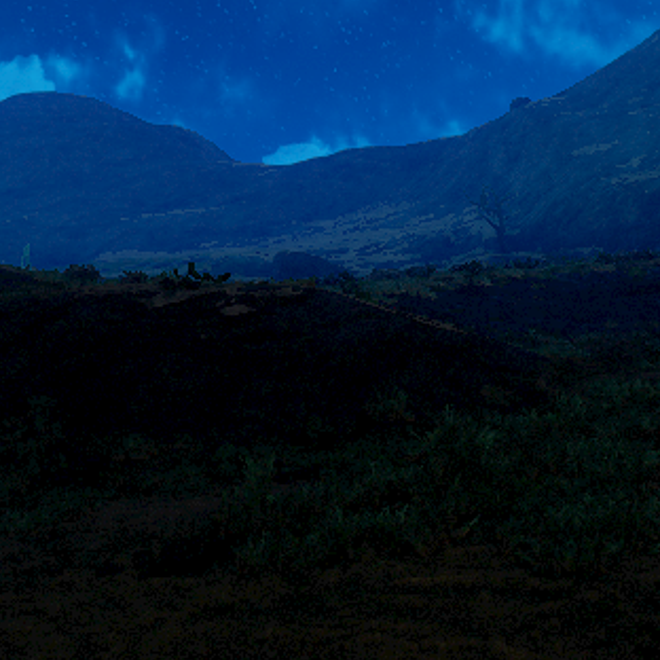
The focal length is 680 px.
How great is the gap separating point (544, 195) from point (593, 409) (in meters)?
61.5

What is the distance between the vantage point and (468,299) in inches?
830

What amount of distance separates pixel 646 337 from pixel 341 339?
43.6 feet

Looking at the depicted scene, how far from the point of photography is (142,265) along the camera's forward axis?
71.1 meters

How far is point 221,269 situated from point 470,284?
41.6 meters

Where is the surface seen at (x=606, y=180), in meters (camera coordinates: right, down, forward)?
(23.51, -13.01, 58.37)

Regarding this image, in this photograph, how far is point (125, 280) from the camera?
1292 centimetres

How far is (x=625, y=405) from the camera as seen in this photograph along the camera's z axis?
8.43 m

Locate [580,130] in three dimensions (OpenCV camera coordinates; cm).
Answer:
(2731, -2202, 7325)

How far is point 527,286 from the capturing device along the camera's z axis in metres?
22.2

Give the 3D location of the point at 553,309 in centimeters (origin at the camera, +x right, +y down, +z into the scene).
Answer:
(657, -76, 2092)

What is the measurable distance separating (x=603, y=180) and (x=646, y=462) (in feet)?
197

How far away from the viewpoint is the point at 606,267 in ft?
77.4

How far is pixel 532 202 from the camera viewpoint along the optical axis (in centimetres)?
6658

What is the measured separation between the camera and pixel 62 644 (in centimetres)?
234

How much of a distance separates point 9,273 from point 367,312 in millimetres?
8323

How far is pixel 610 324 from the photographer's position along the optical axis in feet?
66.1

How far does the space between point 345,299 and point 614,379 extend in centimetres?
363
